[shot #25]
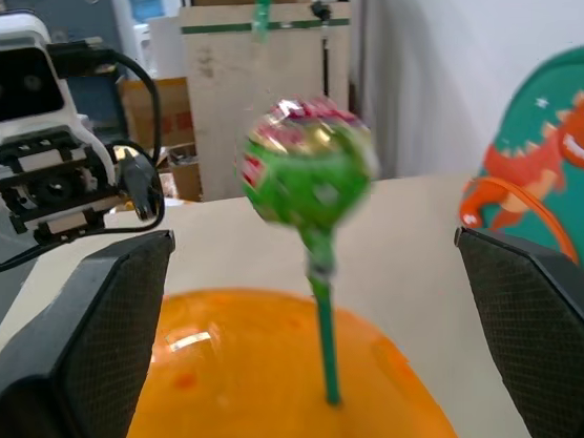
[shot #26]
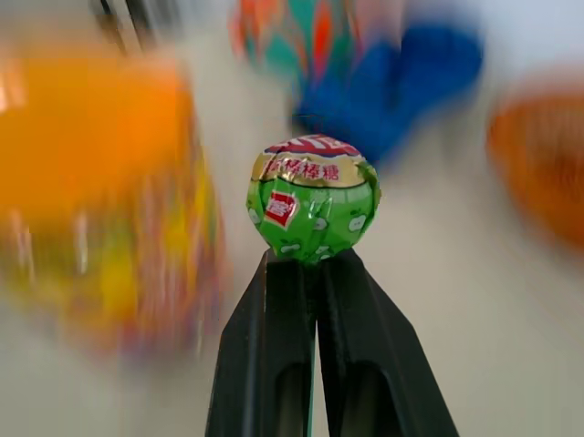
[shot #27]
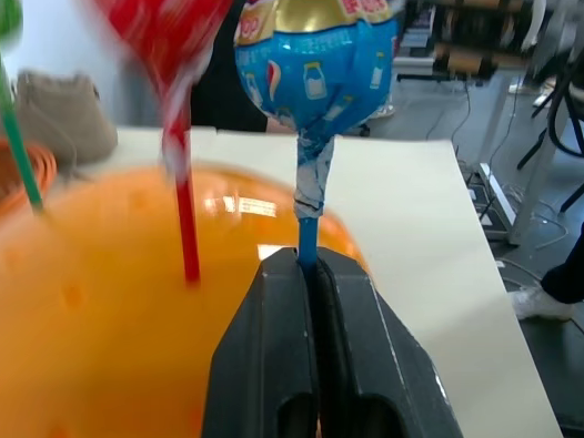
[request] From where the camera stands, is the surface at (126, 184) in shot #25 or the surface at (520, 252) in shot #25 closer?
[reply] Going with the surface at (520, 252) in shot #25.
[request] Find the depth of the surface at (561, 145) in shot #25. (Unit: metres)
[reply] Estimated at 0.481 metres.
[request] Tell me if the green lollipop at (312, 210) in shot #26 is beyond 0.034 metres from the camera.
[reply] yes
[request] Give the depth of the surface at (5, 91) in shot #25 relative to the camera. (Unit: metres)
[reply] That's 0.217 metres.
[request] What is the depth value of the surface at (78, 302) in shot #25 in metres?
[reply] I'd say 0.066 metres.
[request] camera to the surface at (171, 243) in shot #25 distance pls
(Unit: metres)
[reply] That's 0.106 metres.
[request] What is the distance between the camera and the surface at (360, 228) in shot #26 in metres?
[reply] The depth is 0.074 metres.
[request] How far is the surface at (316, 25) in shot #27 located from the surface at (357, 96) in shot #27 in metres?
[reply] 0.017 metres
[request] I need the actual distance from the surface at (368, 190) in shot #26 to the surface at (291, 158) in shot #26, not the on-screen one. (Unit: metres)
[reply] Just about 0.017 metres.
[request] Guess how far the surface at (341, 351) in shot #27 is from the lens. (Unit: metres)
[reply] It's about 0.064 metres away.
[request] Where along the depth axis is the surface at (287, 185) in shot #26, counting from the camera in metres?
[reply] It's about 0.069 metres away.
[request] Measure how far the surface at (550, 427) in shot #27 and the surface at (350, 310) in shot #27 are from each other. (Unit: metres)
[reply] approx 0.327 metres
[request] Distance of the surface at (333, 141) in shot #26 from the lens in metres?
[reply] Maybe 0.081 metres.
